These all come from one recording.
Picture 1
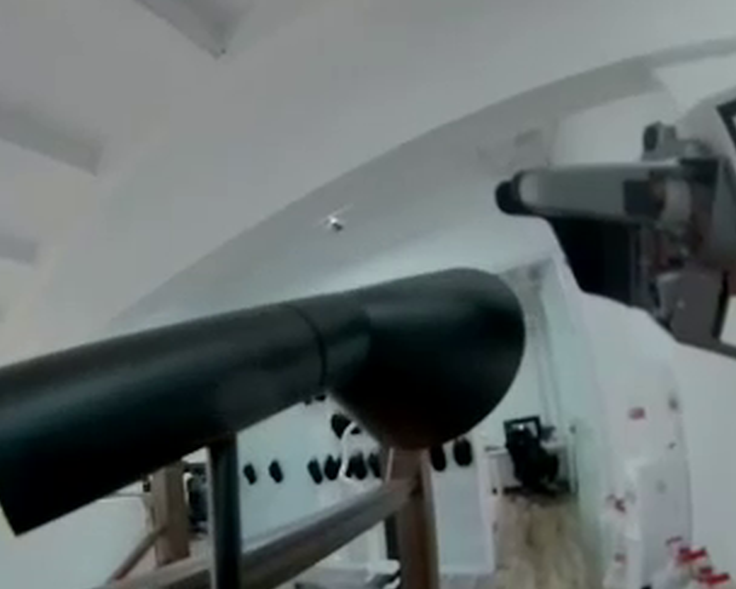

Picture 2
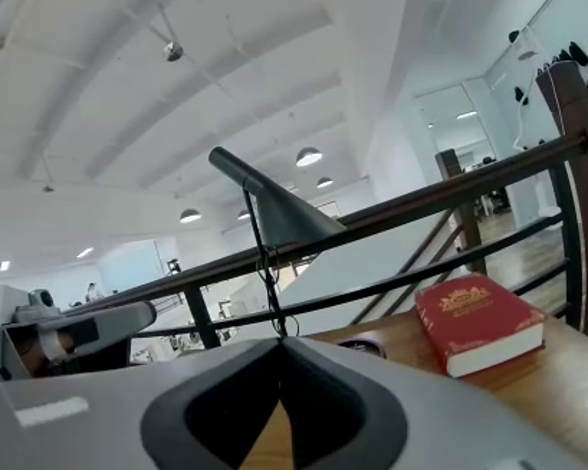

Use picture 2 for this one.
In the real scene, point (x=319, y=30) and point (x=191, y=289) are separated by 3.85 meters, point to point.
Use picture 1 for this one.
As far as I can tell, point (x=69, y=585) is 0.94 meters from the camera.
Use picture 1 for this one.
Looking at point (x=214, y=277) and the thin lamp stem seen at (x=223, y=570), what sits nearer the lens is the thin lamp stem seen at (x=223, y=570).
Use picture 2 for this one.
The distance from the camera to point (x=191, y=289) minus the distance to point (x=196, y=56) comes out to -1.59 meters.
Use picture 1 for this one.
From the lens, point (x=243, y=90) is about 2.06 meters away.
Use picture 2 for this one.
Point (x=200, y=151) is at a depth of 4.88 meters.
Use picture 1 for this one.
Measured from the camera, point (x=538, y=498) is 5.24 meters away.
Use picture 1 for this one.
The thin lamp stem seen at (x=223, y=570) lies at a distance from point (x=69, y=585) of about 1.96 meters.
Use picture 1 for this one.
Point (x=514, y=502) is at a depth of 5.24 meters.
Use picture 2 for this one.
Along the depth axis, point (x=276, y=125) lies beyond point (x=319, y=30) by 2.42 meters.
